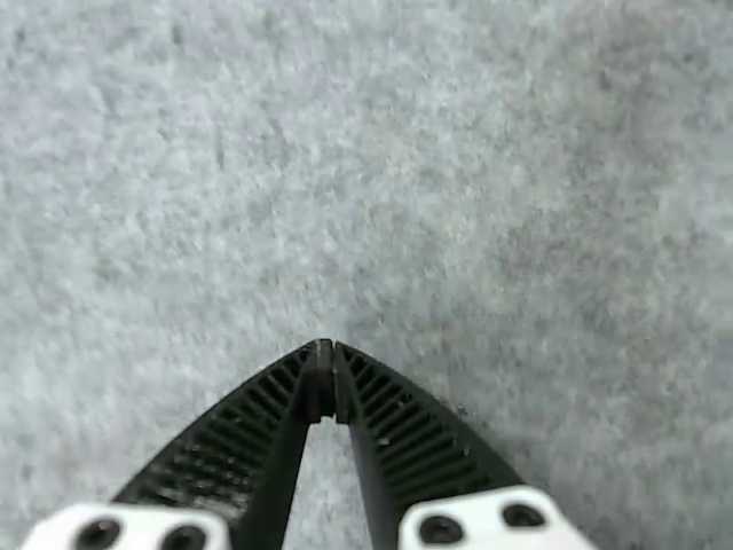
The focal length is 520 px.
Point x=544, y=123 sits 0.140 metres from the camera.
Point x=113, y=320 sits 0.149 metres from the camera.
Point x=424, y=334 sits 0.137 metres from the camera.
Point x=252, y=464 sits 0.088 metres from the camera.
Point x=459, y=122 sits 0.143 metres from the camera.
